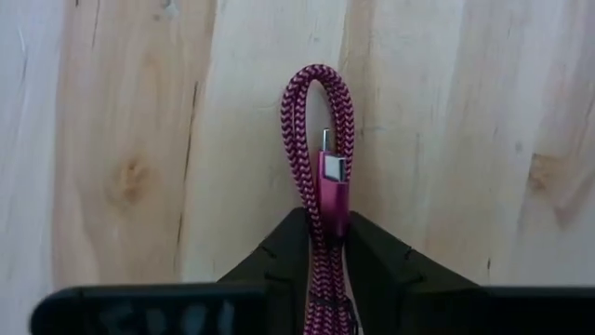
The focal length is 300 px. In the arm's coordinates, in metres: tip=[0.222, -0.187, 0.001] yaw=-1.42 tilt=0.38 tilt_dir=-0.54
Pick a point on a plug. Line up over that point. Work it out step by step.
Plug: pixel (332, 190)
Spot straight below the gripper: (328, 222)
Error right in the picture ≈ -0.005 m
Error up in the picture ≈ 0.014 m
Picture right, in the arm's axes = (cos(yaw), sin(yaw)) = (cos(-1.42), sin(-1.42)) = (0.150, -0.989)
Picture up, in the arm's axes = (-sin(yaw), cos(yaw)) = (0.989, 0.150)
Move = error right × picture right + error up × picture up = -0.005 × (0.150, -0.989) + 0.014 × (0.989, 0.150) = (0.013, 0.007) m
Target = tip + move = (0.222, -0.187) + (0.013, 0.007) = (0.235, -0.180) m
Length of the move = √(0.013² + 0.007²) = 0.015 m
Lined up already (within 0.02 m)? 0.015 < 0.02, so yes
